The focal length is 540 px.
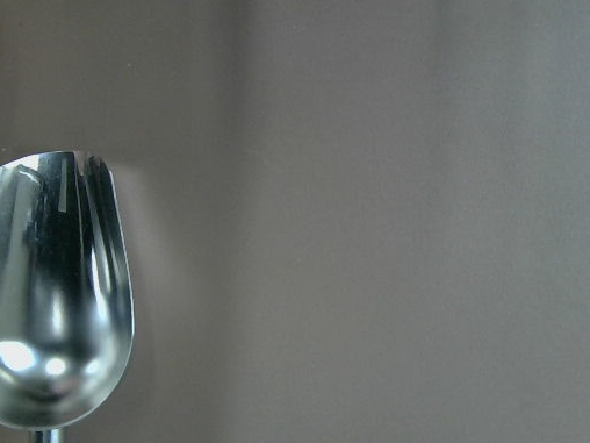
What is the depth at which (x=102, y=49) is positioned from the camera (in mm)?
301

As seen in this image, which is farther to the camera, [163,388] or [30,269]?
[163,388]

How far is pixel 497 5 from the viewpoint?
0.291 m

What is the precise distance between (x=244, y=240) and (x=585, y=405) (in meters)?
0.212

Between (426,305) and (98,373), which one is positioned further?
(426,305)

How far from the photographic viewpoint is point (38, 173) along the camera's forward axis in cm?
29.4

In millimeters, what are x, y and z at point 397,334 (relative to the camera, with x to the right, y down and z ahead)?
(58, 64, 305)

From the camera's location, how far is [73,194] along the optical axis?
0.959 ft

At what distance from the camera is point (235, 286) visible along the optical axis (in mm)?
307

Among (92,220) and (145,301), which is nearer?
(92,220)

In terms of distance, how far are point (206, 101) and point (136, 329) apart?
13.8 cm

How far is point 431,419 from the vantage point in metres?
0.307

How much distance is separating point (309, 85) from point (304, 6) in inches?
1.70

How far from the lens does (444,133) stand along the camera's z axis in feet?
0.973

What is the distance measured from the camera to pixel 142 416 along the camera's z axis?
0.315 meters

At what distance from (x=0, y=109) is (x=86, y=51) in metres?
0.061

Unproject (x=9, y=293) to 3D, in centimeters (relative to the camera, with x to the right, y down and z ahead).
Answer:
(-15.3, 3.9, 28.6)

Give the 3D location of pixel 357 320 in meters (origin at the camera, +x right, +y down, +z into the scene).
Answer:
(0.035, 0.056, 0.305)

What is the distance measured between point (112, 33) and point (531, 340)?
0.955 feet

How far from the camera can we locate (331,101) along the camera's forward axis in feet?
0.978

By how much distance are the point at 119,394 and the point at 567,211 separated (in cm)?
27.5
